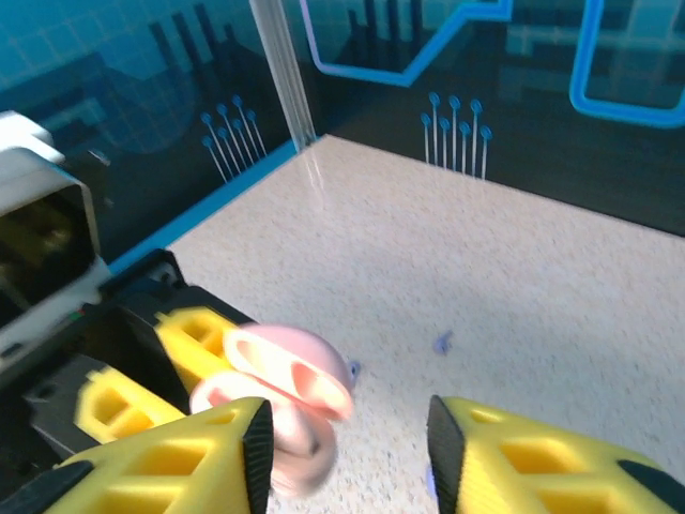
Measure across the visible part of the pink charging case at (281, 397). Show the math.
True size ~ 5.0 cm
Edges: (223, 343), (336, 450)
Apparent size = sqrt((336 - 223)**2 + (450 - 343)**2) = 156 px
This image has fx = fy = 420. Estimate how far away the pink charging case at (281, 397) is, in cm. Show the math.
Depth = focal length * true size / apparent size = 420 * 5.0 / 156 = 13.5 cm
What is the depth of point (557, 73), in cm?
52.4
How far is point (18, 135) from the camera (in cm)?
13.7
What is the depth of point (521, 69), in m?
0.550
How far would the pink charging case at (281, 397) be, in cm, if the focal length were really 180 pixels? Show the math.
Depth = focal length * true size / apparent size = 180 * 5.0 / 156 = 5.8 cm
